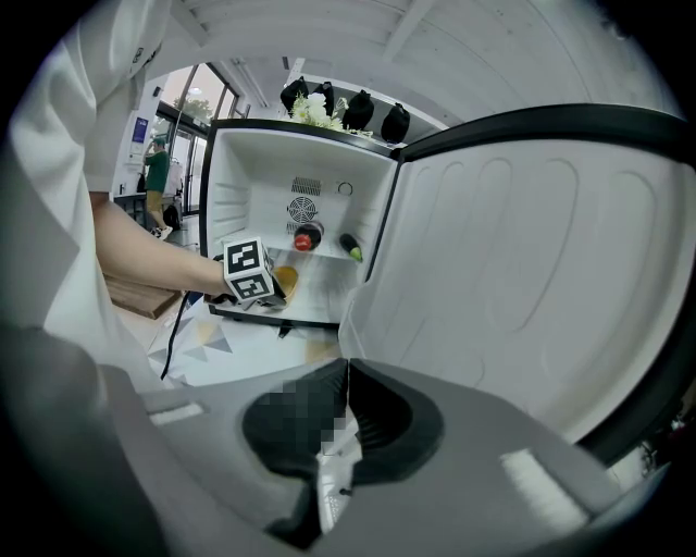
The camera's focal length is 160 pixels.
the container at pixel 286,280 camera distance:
0.523m
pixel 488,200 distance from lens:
0.123m
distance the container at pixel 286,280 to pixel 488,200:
0.535m
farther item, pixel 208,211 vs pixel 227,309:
pixel 227,309
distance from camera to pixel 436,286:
0.188m
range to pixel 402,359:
0.226m
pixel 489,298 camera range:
0.121m
